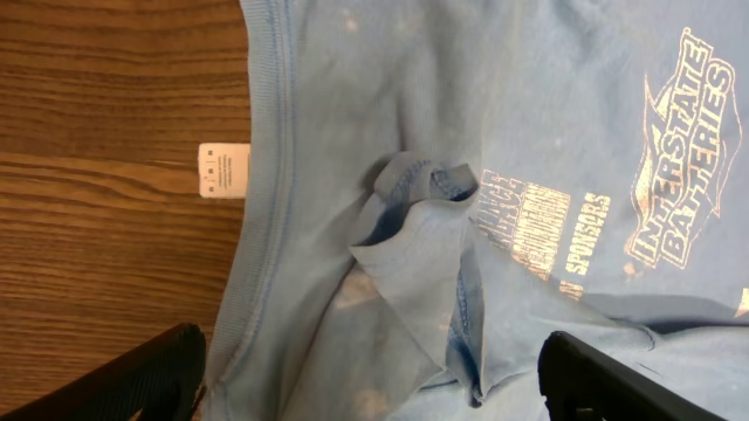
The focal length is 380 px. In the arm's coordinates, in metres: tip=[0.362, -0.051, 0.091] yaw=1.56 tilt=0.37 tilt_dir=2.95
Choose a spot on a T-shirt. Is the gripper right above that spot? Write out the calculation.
T-shirt: at (497, 202)
Where the gripper would land: (361, 266)
Offset right in the picture: about 0.071 m
Offset up in the picture: about 0.029 m
Picture right, in the arm's axes = (cos(yaw), sin(yaw)) = (cos(1.56), sin(1.56)) = (0.011, 1.000)
Picture up, in the arm's axes = (-sin(yaw), cos(yaw)) = (-1.000, 0.011)
Move = offset right * picture right + offset up * picture up = 0.071 * (0.011, 1.000) + 0.029 * (-1.000, 0.011) = (-0.028, 0.071) m
New position = tip + move = (0.362, -0.051) + (-0.028, 0.071) = (0.334, 0.020) m
Length of the move = sqrt((-0.028)^2 + 0.071^2) = 0.076 m
Lined up (within 0.02 m)? 0.076 >= 0.02, so no
